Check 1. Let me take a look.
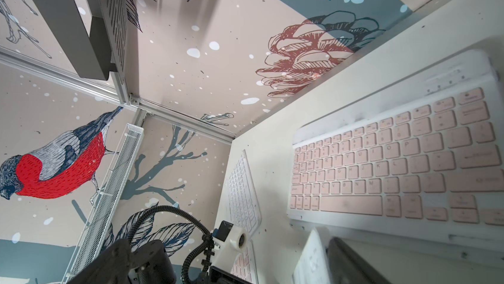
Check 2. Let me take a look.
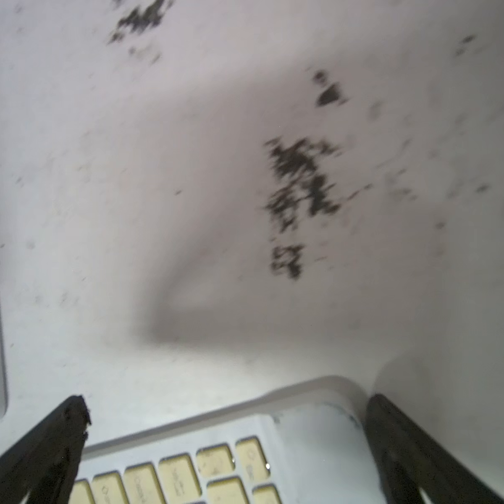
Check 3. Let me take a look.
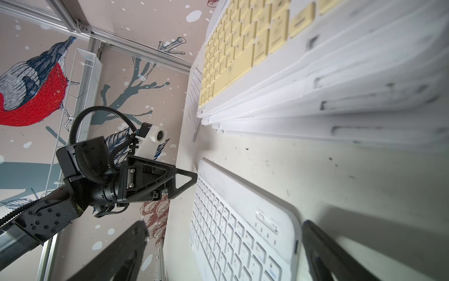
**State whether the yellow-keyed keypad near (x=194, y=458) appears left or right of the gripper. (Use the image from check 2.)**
Left.

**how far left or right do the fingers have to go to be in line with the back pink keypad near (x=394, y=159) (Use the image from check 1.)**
Right by 17.0cm.

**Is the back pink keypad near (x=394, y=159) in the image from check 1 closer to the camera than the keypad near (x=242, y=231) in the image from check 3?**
No.

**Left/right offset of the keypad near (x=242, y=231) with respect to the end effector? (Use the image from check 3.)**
Right by 1.9cm.

